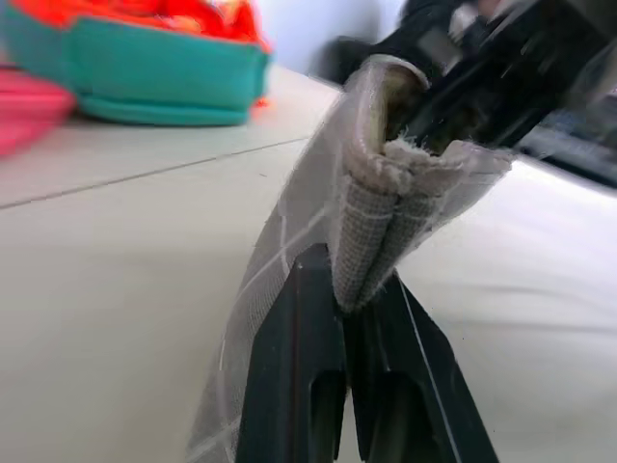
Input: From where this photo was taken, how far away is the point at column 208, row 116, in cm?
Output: 39.8
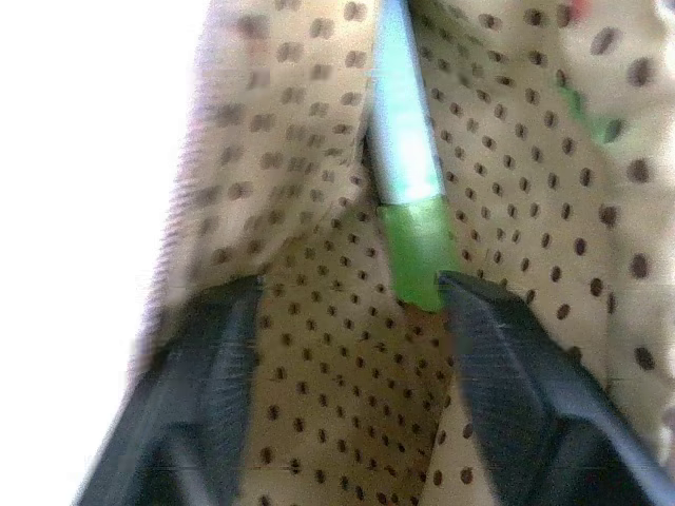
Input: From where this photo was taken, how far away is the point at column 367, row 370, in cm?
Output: 14.6
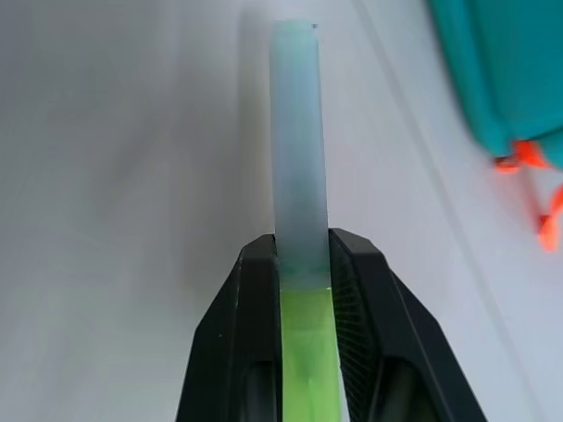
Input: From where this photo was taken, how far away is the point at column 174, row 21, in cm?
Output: 12.3
